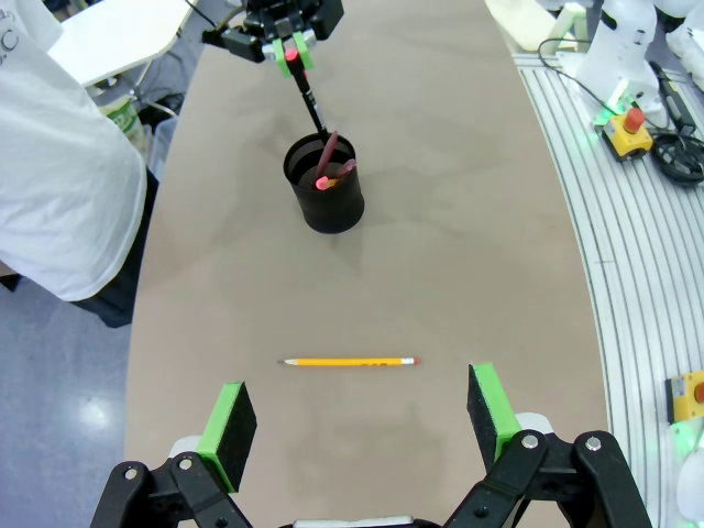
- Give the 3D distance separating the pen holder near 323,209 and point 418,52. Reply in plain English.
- Roughly 388 mm in a straight line.
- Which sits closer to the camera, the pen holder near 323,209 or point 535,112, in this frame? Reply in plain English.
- The pen holder near 323,209 is the nearer one.
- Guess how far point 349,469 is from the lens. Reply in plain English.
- Somewhere near 402 mm.
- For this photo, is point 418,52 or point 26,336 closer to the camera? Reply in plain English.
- Point 418,52 is nearer.
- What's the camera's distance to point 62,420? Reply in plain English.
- It's about 1434 mm away.
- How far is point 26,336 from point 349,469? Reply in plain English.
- My estimate is 2139 mm.
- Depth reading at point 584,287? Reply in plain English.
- I'd say 441 mm.
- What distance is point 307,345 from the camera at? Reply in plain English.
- Estimated at 460 mm.
